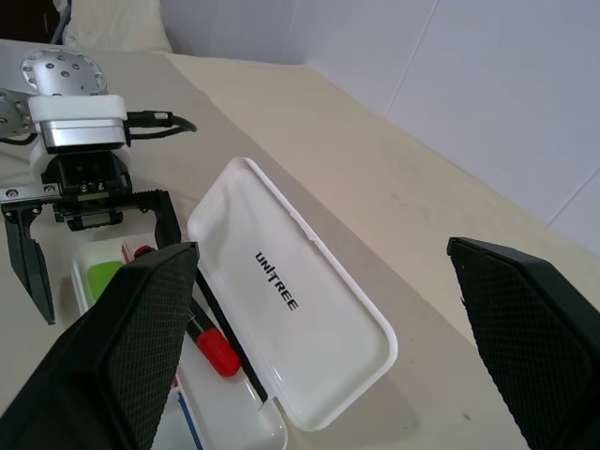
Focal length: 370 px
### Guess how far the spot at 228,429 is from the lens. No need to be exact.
Approx. 9 inches

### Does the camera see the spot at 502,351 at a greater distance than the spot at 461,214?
No

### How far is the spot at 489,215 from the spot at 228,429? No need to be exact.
Approx. 21 inches

